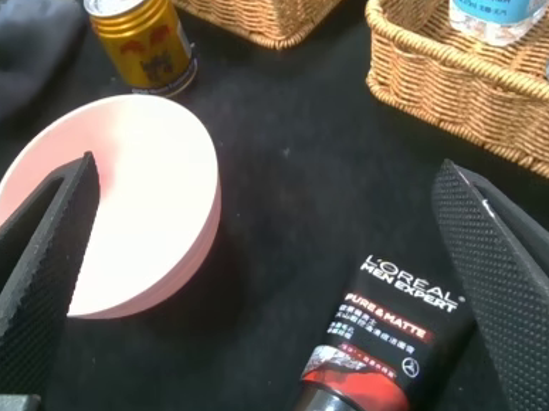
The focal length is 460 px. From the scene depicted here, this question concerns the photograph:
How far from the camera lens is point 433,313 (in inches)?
10.29

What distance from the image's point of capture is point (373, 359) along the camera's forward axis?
23.5cm

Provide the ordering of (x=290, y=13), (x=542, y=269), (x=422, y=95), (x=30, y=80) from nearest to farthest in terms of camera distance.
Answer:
(x=542, y=269) → (x=422, y=95) → (x=290, y=13) → (x=30, y=80)

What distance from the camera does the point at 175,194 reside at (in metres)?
0.321

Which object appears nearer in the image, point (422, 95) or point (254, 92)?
point (422, 95)

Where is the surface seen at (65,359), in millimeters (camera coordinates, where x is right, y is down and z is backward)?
(-138, 102, -294)

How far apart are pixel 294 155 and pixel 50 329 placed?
27.0 centimetres

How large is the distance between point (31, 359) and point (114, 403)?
223 millimetres

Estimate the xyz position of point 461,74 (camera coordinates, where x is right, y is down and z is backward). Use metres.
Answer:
(0.110, -0.078, -0.281)

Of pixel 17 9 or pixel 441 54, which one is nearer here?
pixel 441 54

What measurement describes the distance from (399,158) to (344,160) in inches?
1.48

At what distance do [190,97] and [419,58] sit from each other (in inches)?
7.52

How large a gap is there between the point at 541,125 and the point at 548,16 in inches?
5.56

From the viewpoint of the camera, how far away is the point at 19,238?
0.091m

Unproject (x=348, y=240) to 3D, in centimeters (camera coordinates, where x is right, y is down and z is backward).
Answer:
(4.7, 2.2, -30.5)

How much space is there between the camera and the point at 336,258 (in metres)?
0.300

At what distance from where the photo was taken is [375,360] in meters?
0.235

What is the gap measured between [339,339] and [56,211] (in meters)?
0.182

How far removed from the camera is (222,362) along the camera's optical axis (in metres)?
0.279

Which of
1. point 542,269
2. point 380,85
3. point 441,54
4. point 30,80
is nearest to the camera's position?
point 542,269

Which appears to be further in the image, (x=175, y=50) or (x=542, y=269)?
(x=175, y=50)

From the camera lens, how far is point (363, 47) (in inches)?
15.20

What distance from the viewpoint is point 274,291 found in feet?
0.971
